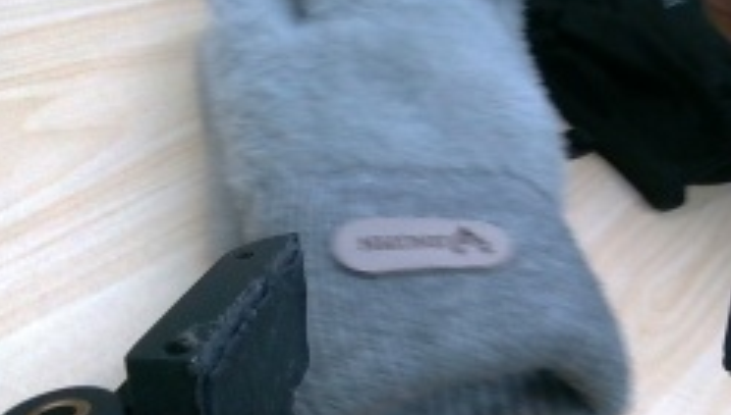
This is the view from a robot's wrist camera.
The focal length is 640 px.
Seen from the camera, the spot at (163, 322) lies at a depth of 3.0 in.
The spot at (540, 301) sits 5.5 in from the camera.
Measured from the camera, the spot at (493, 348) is 5.3 in away.
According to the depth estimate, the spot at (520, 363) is 5.4 in from the camera.
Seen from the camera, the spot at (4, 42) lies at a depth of 9.2 in.
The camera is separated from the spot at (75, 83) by 9.1 in.
